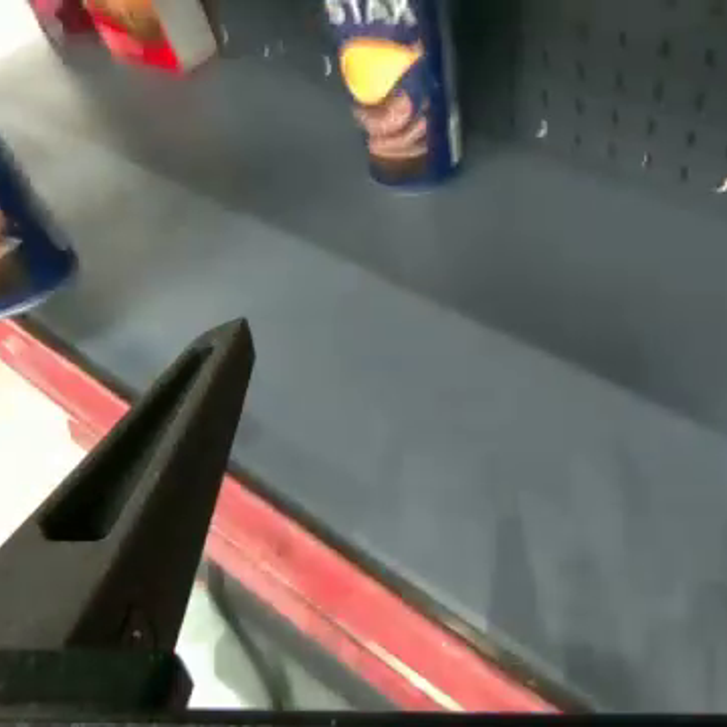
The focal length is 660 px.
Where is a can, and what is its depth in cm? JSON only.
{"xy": [392, 31], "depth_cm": 36.5}
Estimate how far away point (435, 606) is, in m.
0.290
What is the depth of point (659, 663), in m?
0.268
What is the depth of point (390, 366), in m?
0.369
